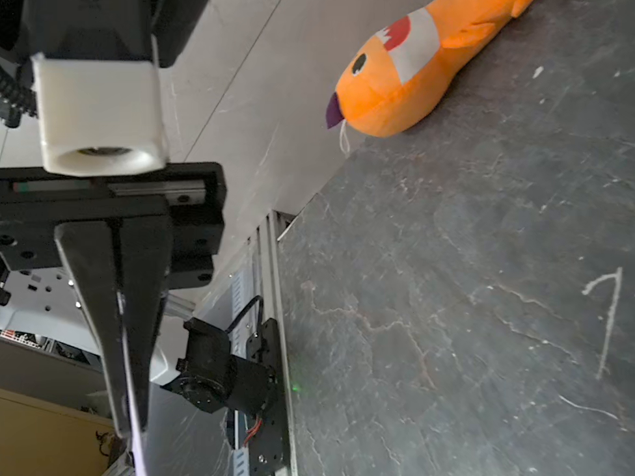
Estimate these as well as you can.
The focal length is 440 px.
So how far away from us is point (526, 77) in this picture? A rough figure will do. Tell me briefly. Measured from the camera, point (526, 77) is 0.46 metres away.
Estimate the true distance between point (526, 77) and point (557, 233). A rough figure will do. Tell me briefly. The segment joining point (526, 77) and point (557, 233) has a length of 0.16 metres.
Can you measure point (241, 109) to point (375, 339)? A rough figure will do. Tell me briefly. distance from point (241, 109) to point (375, 339) is roughly 0.37 metres
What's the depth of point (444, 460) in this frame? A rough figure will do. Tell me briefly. Along the camera's viewing axis, point (444, 460) is 0.35 metres out.
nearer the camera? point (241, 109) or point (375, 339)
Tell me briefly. Of point (241, 109) and point (375, 339), nearest the camera position is point (375, 339).
